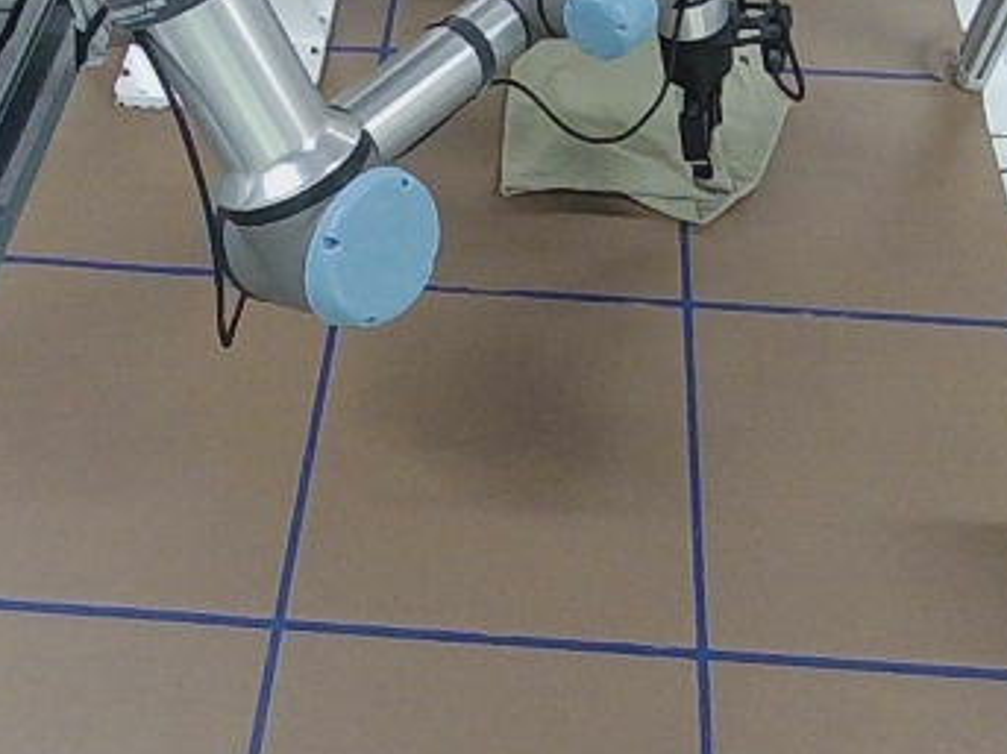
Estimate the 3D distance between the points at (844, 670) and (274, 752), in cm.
52.3
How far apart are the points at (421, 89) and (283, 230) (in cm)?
28.4
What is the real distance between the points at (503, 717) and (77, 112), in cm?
93.8
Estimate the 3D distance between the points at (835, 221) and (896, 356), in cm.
19.8
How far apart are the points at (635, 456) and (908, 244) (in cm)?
45.1
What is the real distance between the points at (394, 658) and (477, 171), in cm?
61.7
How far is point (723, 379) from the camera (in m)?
1.184
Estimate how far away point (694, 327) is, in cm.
122.5
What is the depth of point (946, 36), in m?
1.507
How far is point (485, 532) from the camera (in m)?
1.079
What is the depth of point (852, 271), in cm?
127.3
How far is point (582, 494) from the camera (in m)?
1.102
